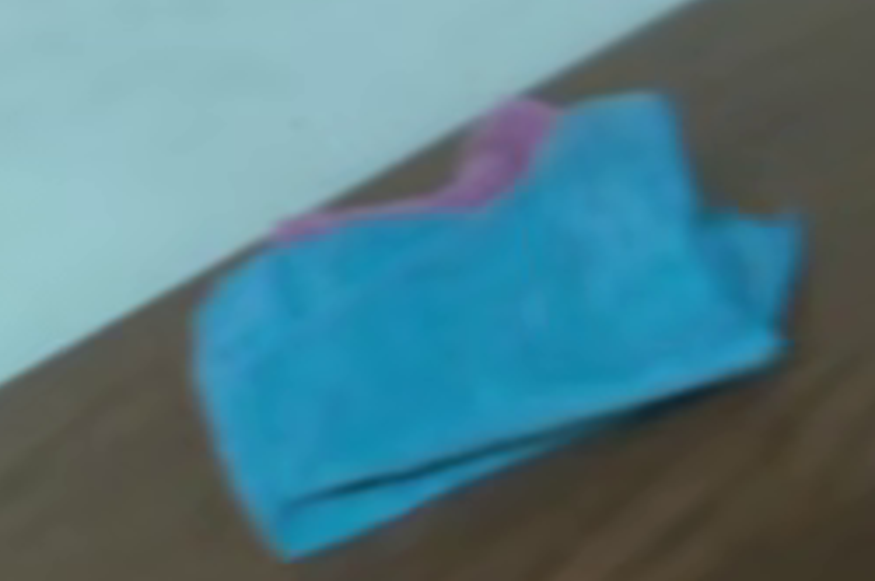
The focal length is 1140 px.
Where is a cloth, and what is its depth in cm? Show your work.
Position in the image: (435, 337)
Opposite edges: (455, 210), (552, 443)
Span in the image = √((552 − 455)² + (443 − 210)²) = 252 px
Physical span ≈ 9.9 cm
Depth = focal length × physical span ÷ span in the image = 1140 × 9.9 ÷ 252 = 44.8 cm
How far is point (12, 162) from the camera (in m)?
0.615
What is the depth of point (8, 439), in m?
0.595
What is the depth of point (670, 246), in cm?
40.6
